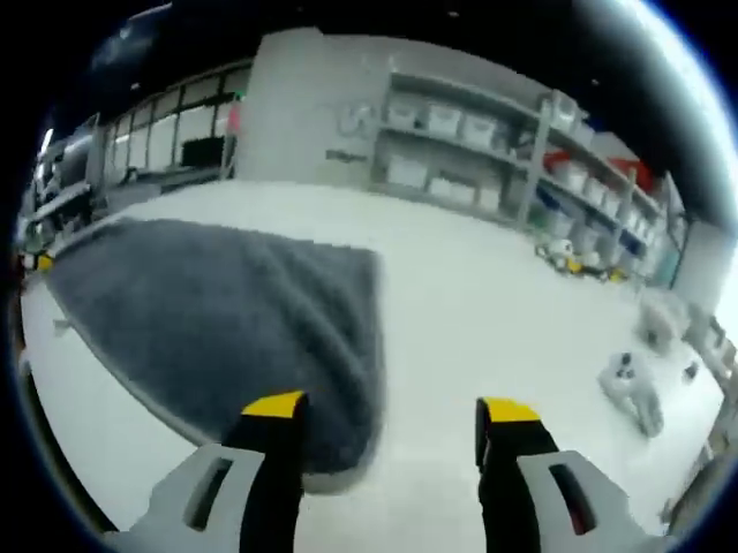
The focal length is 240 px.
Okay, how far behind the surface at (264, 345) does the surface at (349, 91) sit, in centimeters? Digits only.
187
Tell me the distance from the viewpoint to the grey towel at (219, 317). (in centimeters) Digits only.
19
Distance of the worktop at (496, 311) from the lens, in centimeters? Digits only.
31
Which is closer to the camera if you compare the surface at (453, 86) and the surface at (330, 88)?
surface at (453, 86)
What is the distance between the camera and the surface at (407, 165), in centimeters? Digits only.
211
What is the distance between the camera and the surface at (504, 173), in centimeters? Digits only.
239
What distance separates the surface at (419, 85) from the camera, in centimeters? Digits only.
175
